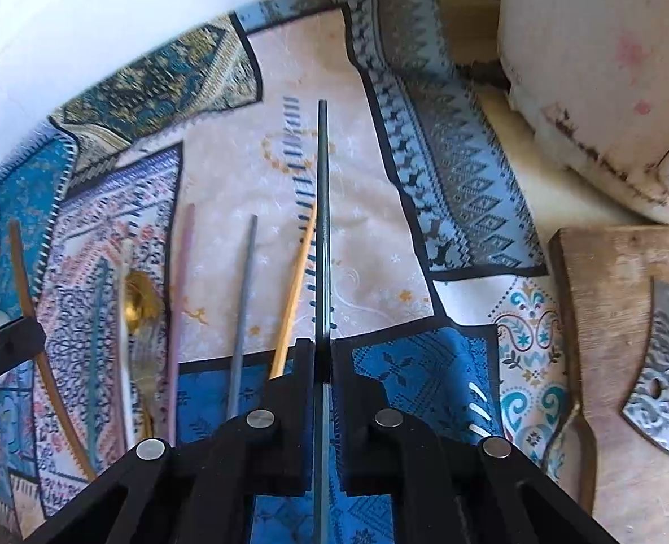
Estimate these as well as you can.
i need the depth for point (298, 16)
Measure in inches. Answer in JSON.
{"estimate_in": 9.7}
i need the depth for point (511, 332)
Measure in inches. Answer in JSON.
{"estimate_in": 6.8}
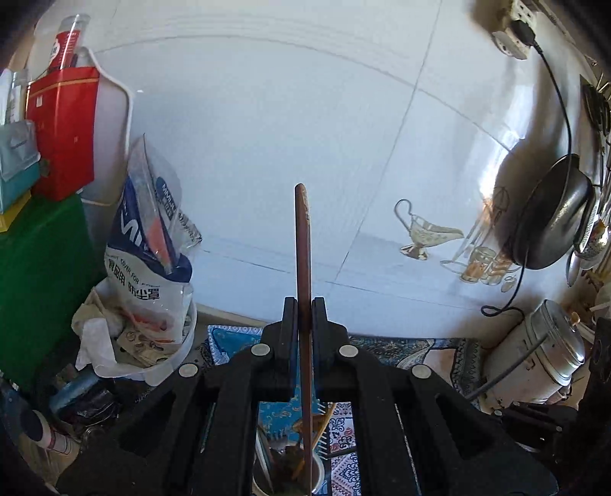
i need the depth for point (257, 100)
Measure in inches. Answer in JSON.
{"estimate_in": 8.5}
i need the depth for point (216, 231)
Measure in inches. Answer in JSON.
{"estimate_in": 12.0}
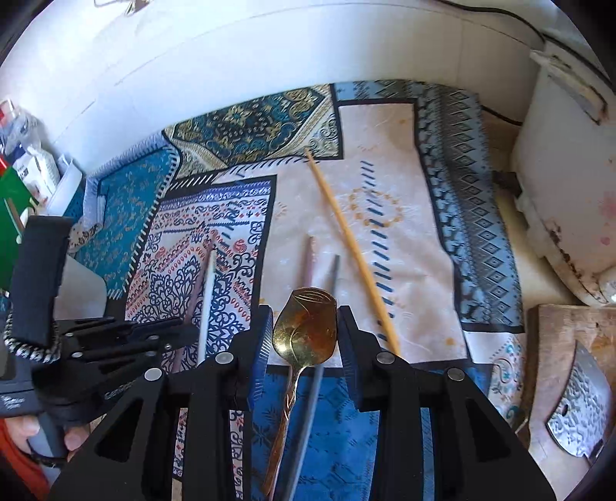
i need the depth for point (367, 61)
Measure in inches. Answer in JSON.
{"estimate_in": 7.4}
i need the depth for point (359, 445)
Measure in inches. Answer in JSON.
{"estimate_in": 5.0}
